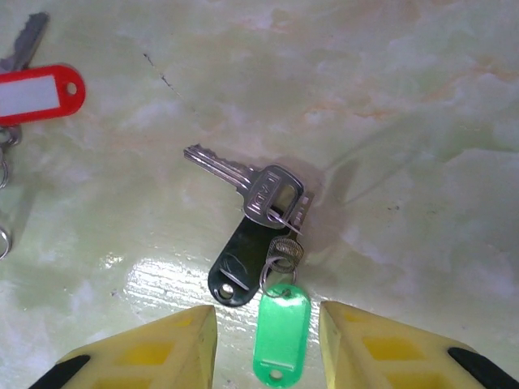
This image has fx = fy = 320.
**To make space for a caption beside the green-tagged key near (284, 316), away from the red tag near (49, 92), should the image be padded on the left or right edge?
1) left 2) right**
2)

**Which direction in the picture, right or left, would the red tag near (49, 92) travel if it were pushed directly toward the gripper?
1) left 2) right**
2)

